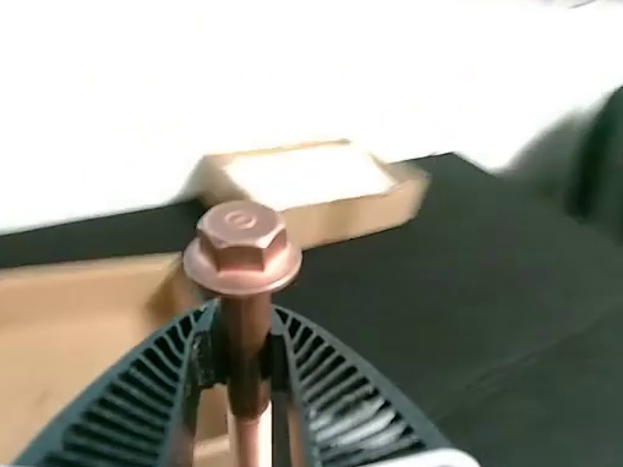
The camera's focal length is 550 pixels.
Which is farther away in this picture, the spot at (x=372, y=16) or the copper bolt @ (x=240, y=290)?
The spot at (x=372, y=16)
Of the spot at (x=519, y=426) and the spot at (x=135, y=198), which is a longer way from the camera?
The spot at (x=135, y=198)
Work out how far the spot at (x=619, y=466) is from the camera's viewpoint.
Around 14.7 inches
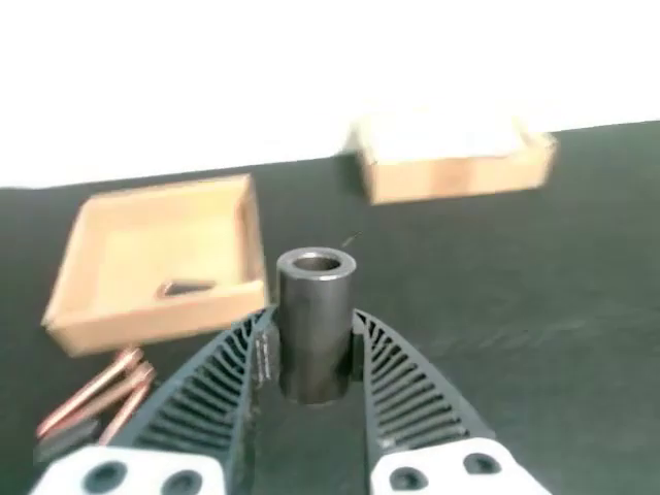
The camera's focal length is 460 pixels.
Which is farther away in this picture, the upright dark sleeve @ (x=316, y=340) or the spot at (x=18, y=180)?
The spot at (x=18, y=180)
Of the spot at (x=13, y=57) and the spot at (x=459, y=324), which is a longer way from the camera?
The spot at (x=13, y=57)
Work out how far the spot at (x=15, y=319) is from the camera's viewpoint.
Around 15.3 inches
